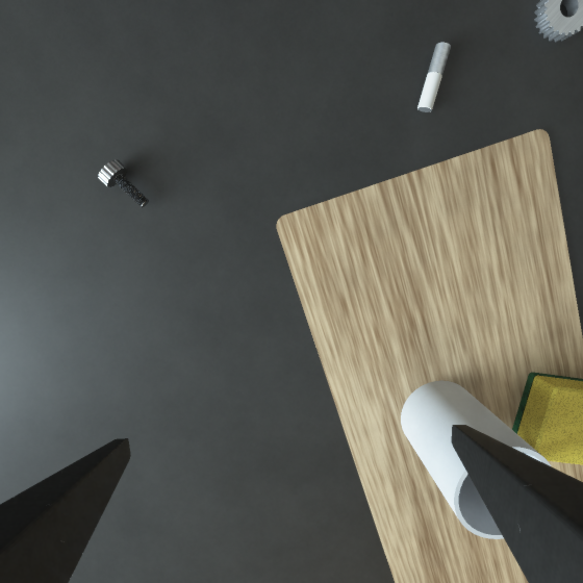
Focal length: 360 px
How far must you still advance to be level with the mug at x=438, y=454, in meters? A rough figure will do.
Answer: Estimated 0.14 meters.
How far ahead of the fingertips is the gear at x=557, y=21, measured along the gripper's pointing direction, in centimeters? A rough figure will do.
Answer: Approx. 21 centimeters.
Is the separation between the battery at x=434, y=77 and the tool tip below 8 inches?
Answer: No.
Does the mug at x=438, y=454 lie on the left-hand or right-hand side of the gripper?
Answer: My answer: right.
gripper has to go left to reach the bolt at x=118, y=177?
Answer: Yes.
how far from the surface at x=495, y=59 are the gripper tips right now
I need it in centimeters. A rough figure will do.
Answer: Looks like 31 centimeters.
